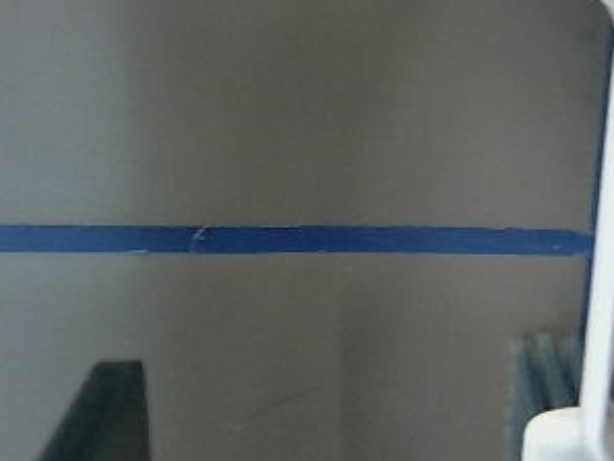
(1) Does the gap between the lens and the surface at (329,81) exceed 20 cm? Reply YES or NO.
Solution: YES
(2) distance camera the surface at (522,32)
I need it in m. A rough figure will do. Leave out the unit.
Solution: 0.31
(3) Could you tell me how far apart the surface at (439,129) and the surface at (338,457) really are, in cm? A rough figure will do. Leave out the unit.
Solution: 12
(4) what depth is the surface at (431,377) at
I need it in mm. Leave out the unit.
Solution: 338
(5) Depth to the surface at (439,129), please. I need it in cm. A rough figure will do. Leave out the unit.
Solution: 31
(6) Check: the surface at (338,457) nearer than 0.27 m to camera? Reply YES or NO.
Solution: NO
